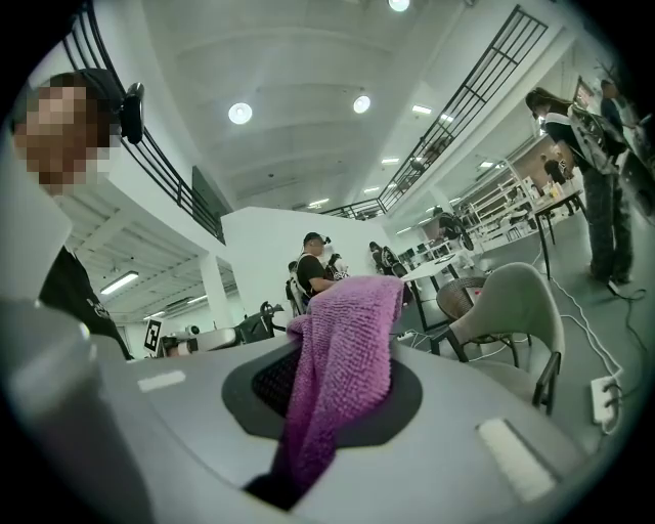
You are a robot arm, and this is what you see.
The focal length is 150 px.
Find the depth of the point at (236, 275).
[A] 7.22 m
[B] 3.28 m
[B] 3.28 m
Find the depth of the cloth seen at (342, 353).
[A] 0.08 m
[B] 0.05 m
[B] 0.05 m
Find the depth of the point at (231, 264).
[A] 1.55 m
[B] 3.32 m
[B] 3.32 m
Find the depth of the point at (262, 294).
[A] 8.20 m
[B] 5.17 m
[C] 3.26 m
[C] 3.26 m
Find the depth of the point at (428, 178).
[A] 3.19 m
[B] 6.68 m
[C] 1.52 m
[A] 3.19 m
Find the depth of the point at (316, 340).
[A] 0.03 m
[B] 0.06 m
[B] 0.06 m
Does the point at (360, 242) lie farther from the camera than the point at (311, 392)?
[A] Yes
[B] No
[A] Yes
